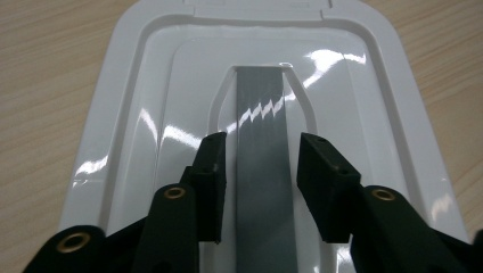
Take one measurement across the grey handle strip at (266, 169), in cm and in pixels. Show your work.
Physical span ≈ 2.2 cm
Edges: (237, 171), (288, 169)
Span in pixels = √((288 − 237)² + (171 − 169)²) = 51 px
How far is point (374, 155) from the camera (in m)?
0.13
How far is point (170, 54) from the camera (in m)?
0.15
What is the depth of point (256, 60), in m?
0.15
